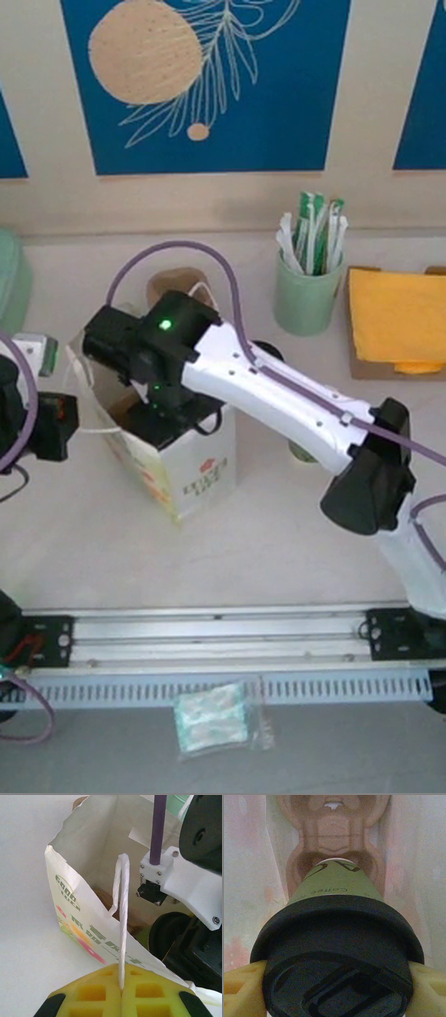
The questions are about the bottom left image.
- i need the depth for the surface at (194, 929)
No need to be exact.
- 147mm.
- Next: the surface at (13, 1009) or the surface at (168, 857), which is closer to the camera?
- The surface at (168, 857).
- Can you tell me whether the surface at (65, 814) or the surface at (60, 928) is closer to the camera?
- The surface at (60, 928).
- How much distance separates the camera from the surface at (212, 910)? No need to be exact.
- 134mm.
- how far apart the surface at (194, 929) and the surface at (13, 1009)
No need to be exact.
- 322mm.
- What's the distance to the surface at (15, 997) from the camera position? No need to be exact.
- 316mm.
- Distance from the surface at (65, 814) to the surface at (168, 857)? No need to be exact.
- 438mm.
